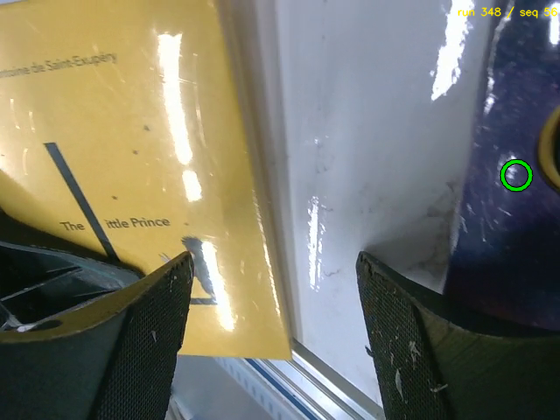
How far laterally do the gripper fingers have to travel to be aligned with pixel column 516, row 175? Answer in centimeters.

right 5.5

